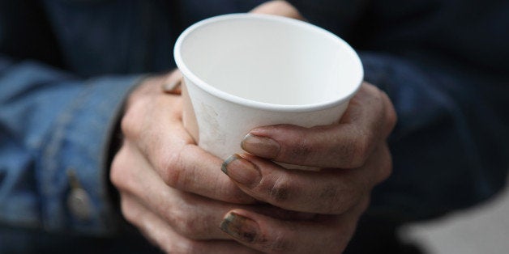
the cup rim length = 81 millimeters
approx. length of the white disposable cup at (262,77) = 88 millimeters
nearer item, the jacket cuff at (83,159) vs the cup rim = the cup rim
